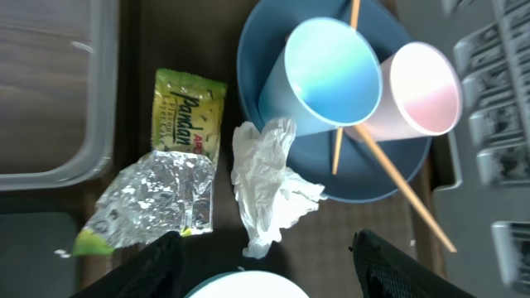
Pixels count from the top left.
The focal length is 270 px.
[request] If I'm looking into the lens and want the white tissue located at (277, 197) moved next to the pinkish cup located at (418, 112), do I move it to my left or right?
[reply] Left.
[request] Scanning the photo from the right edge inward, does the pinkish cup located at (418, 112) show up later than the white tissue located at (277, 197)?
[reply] No.
